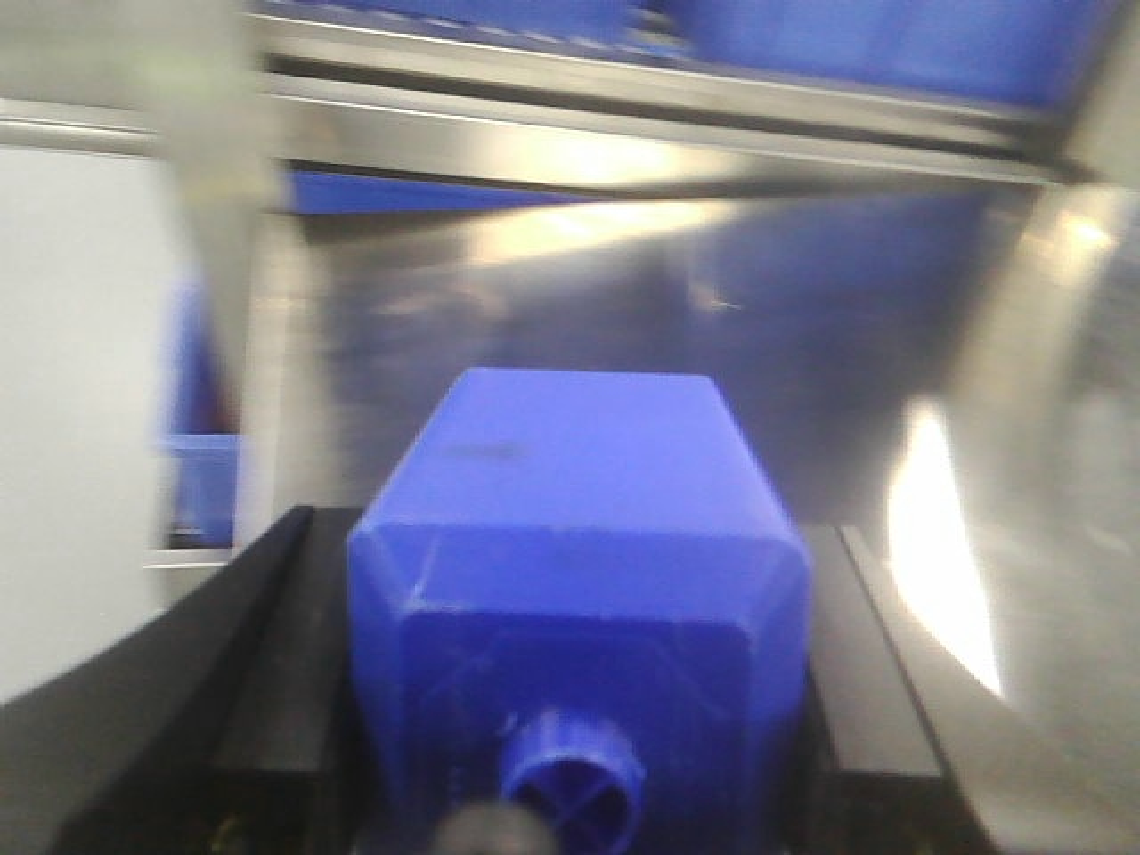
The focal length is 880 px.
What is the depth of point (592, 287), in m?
0.524
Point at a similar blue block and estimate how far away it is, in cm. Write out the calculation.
Pixel: (579, 583)
Endpoints: (351, 606), (807, 619)
Size in the image = √((807 − 351)² + (619 − 606)²) = 456 px
Real size ≈ 4.1 cm
Depth = focal length × real size ÷ size in the image = 880 × 4.1 ÷ 456 = 7.9 cm
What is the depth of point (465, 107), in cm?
55.1
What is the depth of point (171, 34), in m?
0.452
